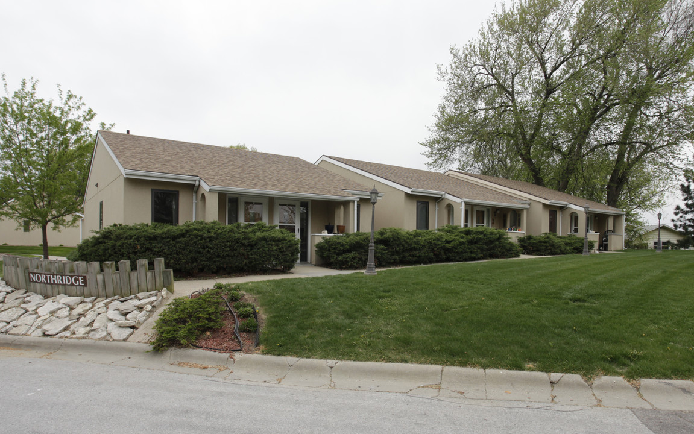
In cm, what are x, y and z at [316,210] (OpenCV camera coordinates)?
(-120, -25, 1580)

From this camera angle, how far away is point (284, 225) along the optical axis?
48.8 feet

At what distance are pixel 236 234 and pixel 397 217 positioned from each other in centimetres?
919

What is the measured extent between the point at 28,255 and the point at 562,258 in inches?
1001

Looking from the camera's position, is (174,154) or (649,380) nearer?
(649,380)

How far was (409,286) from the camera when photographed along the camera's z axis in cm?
849

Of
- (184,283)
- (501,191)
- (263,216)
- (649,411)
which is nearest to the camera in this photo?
(649,411)

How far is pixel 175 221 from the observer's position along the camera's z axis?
1330cm

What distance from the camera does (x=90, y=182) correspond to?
18250 mm

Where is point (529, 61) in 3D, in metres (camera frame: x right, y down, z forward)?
(13.95, -11.90, 30.27)

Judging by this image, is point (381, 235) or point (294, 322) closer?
point (294, 322)

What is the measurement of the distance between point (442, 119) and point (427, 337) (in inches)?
1163

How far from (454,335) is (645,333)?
2.71m

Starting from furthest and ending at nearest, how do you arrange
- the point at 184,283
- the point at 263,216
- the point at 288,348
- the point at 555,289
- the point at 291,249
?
1. the point at 263,216
2. the point at 291,249
3. the point at 184,283
4. the point at 555,289
5. the point at 288,348

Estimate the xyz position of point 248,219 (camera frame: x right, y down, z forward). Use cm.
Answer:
(-352, 10, 1410)

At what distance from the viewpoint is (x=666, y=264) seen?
43.5 feet

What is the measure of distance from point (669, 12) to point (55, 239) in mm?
46341

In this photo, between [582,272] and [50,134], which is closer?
[582,272]

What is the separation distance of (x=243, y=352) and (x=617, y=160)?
32925mm

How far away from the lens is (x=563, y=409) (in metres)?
4.11

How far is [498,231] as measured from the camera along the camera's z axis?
1736 cm

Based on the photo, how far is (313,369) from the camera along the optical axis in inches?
203

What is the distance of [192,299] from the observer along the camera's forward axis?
23.7 ft
